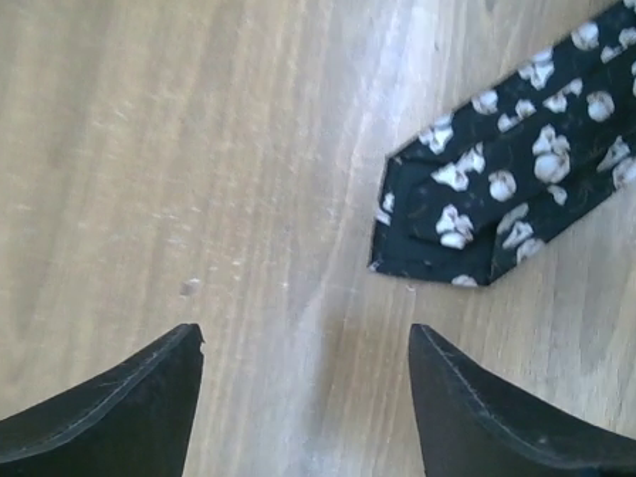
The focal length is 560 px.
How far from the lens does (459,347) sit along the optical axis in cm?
25.4

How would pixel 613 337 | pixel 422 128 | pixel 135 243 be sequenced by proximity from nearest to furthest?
pixel 613 337 < pixel 422 128 < pixel 135 243

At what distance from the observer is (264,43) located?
0.290 m

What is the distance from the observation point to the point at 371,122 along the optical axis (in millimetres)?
274

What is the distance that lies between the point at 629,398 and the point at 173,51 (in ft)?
0.913

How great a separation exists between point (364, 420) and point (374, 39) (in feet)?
0.609

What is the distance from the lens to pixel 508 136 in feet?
0.832

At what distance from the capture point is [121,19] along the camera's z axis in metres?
0.307

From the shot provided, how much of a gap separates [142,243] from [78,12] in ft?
0.447

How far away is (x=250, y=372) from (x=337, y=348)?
0.045 m

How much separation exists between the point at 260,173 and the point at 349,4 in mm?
96

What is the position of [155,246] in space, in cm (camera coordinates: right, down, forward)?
(-8.4, 0.4, 28.7)

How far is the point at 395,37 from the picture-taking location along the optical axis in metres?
0.277

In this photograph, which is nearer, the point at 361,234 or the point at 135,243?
the point at 361,234

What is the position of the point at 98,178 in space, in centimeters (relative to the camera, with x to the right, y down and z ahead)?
(-11.7, -3.2, 29.8)

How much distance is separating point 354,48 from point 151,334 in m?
0.176

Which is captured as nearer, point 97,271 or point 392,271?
point 392,271

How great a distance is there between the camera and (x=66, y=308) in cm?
29.2

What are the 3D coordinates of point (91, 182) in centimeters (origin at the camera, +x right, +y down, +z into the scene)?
(-12.1, -3.0, 29.9)

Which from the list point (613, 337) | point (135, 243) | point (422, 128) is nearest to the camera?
point (613, 337)

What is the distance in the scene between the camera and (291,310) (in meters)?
0.270

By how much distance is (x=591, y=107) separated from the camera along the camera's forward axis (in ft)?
0.812

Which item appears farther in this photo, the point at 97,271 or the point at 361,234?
the point at 97,271
